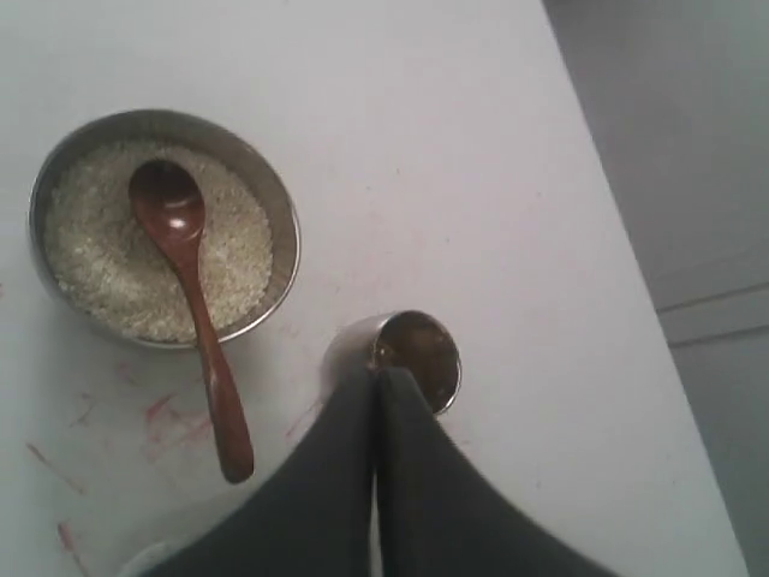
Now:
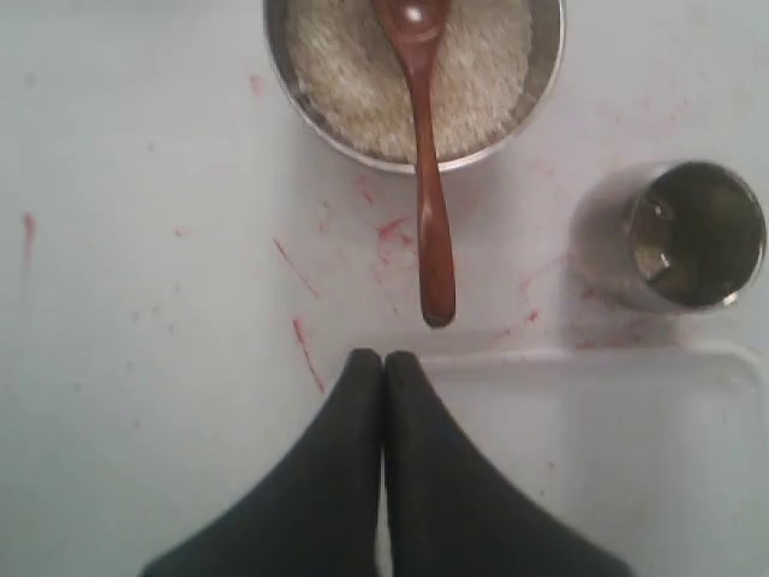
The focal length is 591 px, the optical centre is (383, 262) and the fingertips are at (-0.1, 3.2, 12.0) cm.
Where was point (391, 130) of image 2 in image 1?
[159, 316]
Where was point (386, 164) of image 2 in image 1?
[162, 344]
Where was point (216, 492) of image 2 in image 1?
out of view
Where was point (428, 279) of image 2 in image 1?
[226, 440]
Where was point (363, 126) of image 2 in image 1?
[131, 316]
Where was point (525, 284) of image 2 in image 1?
[291, 431]
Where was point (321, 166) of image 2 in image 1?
[79, 360]
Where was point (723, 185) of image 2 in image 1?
[425, 325]
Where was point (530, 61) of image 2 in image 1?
[272, 252]
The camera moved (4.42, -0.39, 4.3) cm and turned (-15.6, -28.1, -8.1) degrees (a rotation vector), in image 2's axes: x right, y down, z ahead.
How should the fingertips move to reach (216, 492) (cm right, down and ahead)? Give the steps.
In image 1: out of view, so can't triangulate
Depth ≈ 32.3 cm
Right of the camera = (x - centre x) * depth / focal length = (216 - 383) * 32.3 / 591 = -9.1 cm
Down from the camera = (y - centre y) * depth / focal length = (492 - 262) * 32.3 / 591 = 12.6 cm
Offset = (right, down, depth) - fingertips = (-9.1, 12.6, 32.3) - (-0.1, 3.2, 12.0) = (-9.0, 9.4, 20.3) cm
Between the fingers? no
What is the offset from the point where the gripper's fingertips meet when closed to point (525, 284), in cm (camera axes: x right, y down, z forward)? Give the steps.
In image 1: (291, 431)
Lens distortion: small
Corrected for the turn = (291, 431) rotated by (15.6, 28.1, 8.1) degrees = (576, 273)
Shift in x = 576 - 525 = 51 px
Pixels from centre = 576 - 383 = 193 px
Depth = (focal length * move right - pixels from centre * move ahead) / shift = (591 * 4.42 - 193 * 4.3) / 51 = (2612.22 - 829.9) / 51 = 1782.32 / 51 = 34.9 cm
Right of the camera = (x - centre x) * depth / focal length = (525 - 383) * 34.9 / 591 = 8.4 cm
Down from the camera = (y - centre y) * depth / focal length = (284 - 262) * 34.9 / 591 = 1.3 cm
Offset = (right, down, depth) - fingertips = (8.4, 1.3, 34.9) - (-0.1, 3.2, 12.0) = (8.5, -1.9, 22.9) cm
Between the fingers? no
